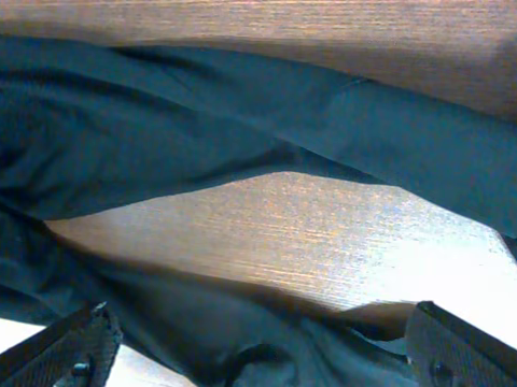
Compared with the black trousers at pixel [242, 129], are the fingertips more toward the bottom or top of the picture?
bottom
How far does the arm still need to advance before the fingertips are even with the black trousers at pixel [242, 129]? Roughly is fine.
19 centimetres
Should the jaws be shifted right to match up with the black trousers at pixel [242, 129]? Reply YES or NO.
NO
